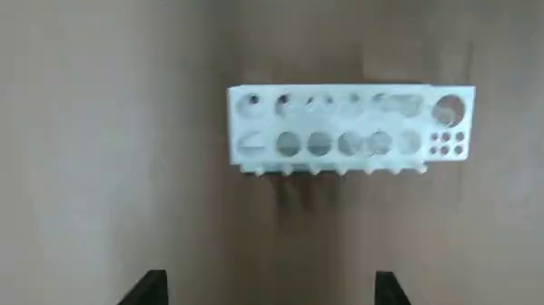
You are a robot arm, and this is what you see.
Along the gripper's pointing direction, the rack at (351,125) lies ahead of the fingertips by 17 centimetres.
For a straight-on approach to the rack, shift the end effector 6 centimetres to the right and 6 centimetres up.
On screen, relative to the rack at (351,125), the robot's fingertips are lower.
